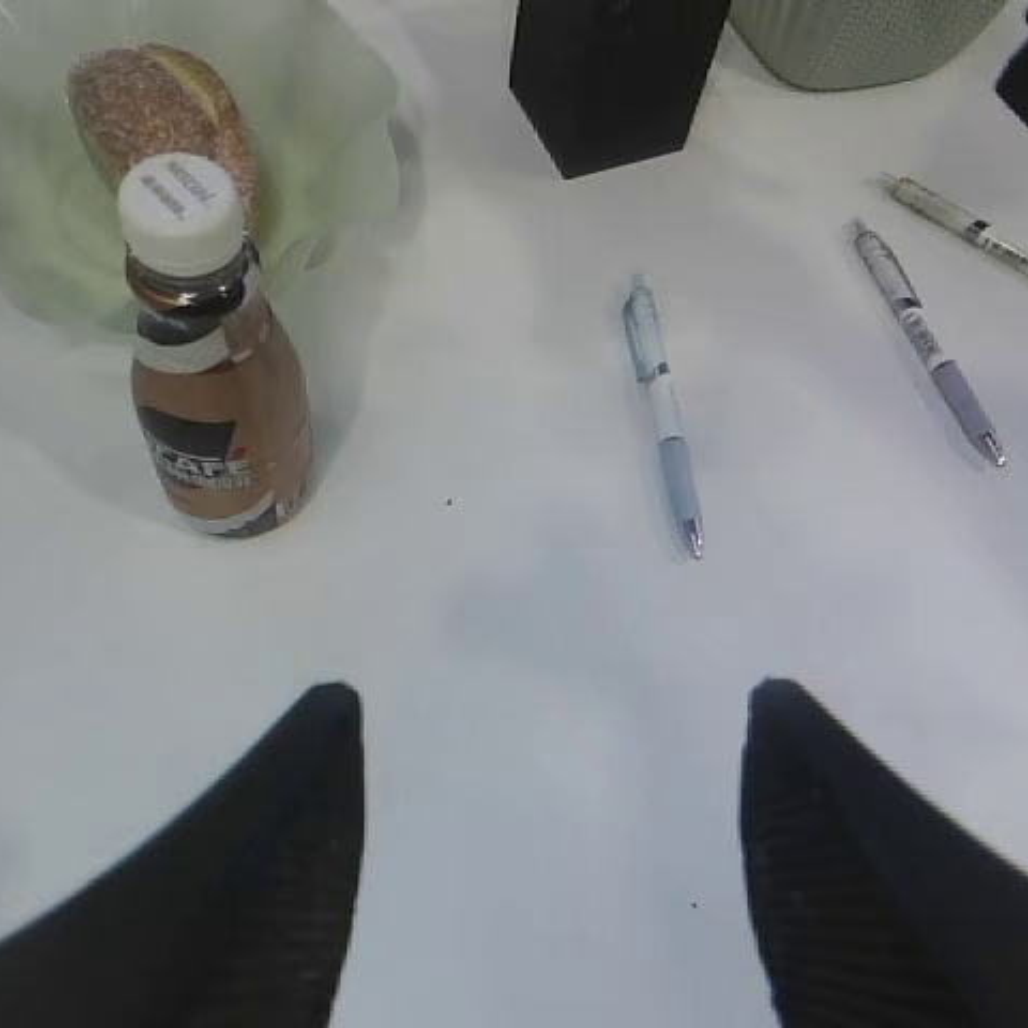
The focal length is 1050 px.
Operator: If this image had been mistakenly mirrored left-to-right, on which side of the bottle at (221, 407) would the pen at (879, 258) appear, right or left?
Robot: left
Operator: If a hook dragged the bottle at (221, 407) horizontally until it reached the nearer side edge of the picture, would it move left or right?
Robot: left
Operator: In a depth visualization where nearer surfaces are drawn brighter, which would appear brighter, the pen at (879, 258) or the bottle at (221, 407)?
Robot: the bottle
